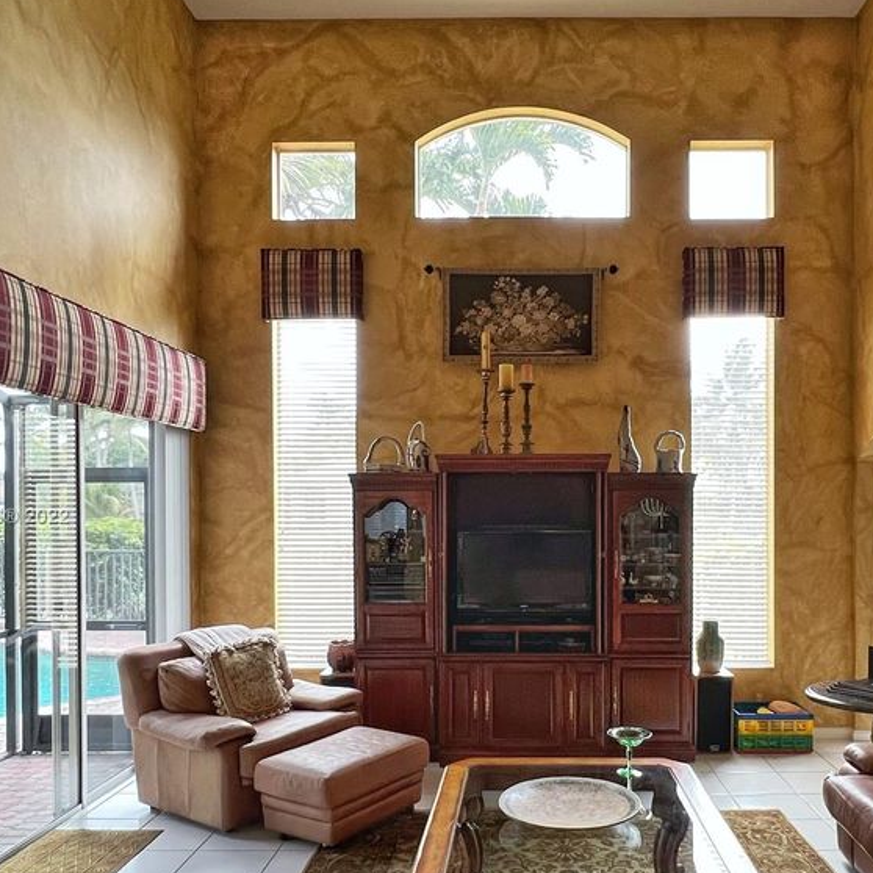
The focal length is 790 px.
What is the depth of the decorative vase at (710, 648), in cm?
539.1
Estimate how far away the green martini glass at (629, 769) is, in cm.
316.2
